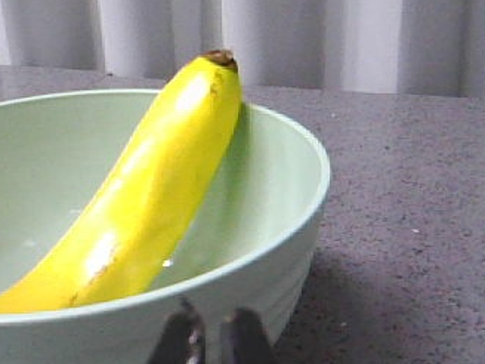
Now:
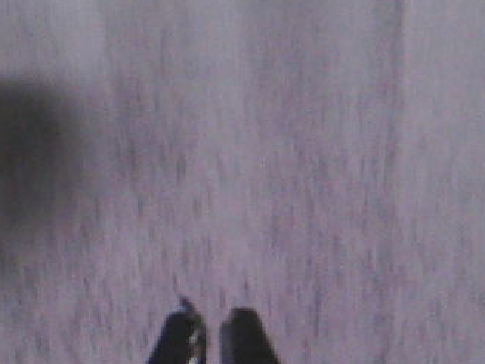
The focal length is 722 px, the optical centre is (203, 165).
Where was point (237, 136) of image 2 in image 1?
out of view
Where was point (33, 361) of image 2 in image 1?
out of view
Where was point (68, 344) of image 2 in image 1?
out of view
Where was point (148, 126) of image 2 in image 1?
out of view
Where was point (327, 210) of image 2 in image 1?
out of view
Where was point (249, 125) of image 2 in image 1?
out of view
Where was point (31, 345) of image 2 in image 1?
out of view
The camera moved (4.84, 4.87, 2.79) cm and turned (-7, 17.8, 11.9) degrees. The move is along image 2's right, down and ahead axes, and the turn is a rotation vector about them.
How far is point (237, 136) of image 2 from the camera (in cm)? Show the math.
Match in image 1: out of view, so can't triangulate
Depth: about 29.3 cm
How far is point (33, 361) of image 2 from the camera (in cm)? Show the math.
Match in image 1: out of view, so can't triangulate
Depth: about 19.7 cm
